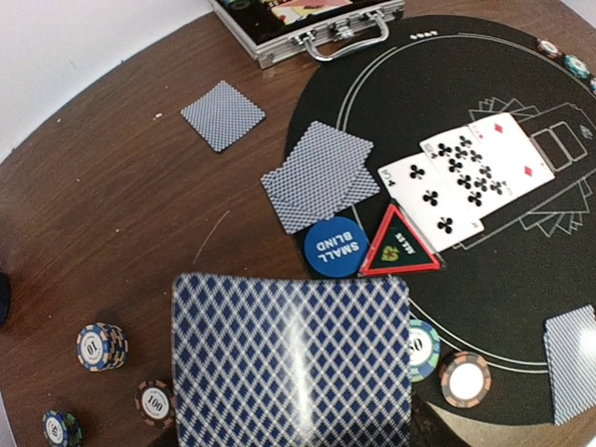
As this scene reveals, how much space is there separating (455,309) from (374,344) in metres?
0.174

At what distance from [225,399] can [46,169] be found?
44.8 cm

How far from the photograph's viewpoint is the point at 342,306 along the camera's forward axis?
0.077 metres

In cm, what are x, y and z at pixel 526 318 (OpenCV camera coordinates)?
(17.9, 6.9, 20.5)

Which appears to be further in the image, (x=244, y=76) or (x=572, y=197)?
(x=244, y=76)

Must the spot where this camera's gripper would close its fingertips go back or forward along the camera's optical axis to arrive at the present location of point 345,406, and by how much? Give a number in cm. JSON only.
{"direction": "back", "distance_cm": 2.3}

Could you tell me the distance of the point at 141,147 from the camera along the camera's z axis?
0.308m

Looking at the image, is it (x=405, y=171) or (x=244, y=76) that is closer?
(x=405, y=171)

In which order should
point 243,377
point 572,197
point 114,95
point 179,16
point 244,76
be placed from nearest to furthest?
point 243,377, point 572,197, point 244,76, point 114,95, point 179,16

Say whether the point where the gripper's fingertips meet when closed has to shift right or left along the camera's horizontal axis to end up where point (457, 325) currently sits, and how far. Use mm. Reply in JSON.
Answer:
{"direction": "right", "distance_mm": 114}

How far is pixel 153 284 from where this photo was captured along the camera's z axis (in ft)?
0.832

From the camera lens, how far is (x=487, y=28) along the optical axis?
320 mm

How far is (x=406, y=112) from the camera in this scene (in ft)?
0.918

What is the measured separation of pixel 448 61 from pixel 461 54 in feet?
0.091

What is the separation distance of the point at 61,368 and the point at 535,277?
456mm

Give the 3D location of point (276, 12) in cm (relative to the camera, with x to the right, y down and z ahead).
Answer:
(-3.8, -27.8, 32.8)

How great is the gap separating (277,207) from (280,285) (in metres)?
0.187

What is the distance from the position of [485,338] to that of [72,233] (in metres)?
0.415

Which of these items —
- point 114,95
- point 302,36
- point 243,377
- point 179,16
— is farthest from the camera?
point 179,16

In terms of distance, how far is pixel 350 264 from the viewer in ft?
0.769

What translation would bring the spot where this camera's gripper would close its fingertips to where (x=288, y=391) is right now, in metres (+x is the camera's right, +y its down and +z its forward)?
(-0.005, -0.014, -0.023)

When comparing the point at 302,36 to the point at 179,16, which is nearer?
the point at 302,36

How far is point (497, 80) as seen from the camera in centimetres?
28.5

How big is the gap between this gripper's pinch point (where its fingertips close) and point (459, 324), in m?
0.167

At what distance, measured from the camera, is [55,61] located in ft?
1.068

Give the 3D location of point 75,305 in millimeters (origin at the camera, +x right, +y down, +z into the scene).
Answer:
(-234, 74, 255)

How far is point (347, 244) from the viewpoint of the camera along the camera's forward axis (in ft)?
0.787
